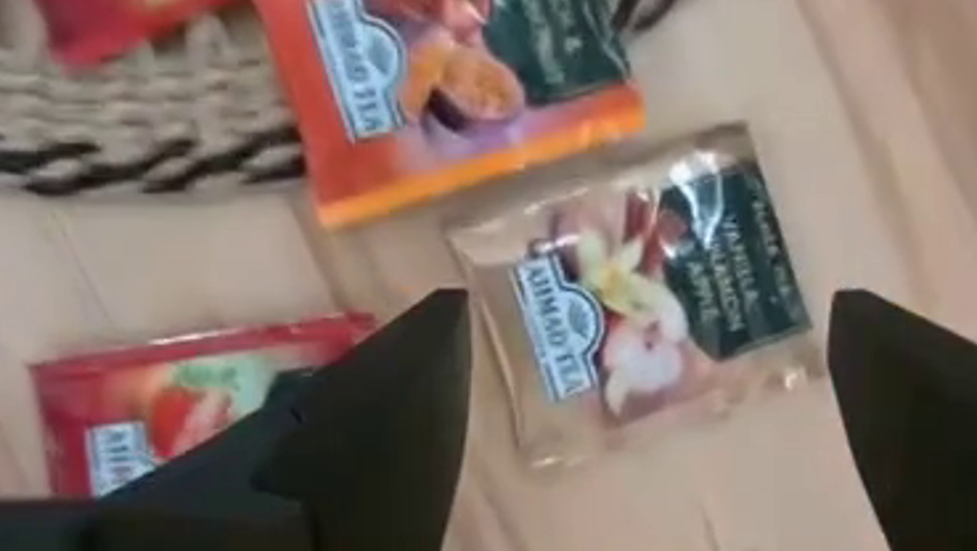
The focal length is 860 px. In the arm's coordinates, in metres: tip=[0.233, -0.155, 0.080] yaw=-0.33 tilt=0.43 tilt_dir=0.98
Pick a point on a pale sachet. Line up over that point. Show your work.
Pale sachet: at (634, 298)
Spot straight below the gripper: (567, 269)
Offset right in the image ≈ 0.016 m
Offset up in the image ≈ -0.006 m
Image right, in the arm's axes = (cos(yaw), sin(yaw)) = (cos(-0.33), sin(-0.33)) = (0.946, -0.324)
Image up, in the arm's axes = (-sin(yaw), cos(yaw)) = (0.324, 0.946)
Move = offset right * image right + offset up * image up = 0.016 * (0.946, -0.324) + (-0.006) * (0.324, 0.946) = (0.013, -0.011) m
Goal = tip + move = (0.233, -0.155) + (0.013, -0.011) = (0.246, -0.166) m
Distance to move = sqrt(0.013^2 + (-0.011)^2) = 0.017 m
Lined up before the move (within 0.02 m)? 0.017 < 0.02, so yes
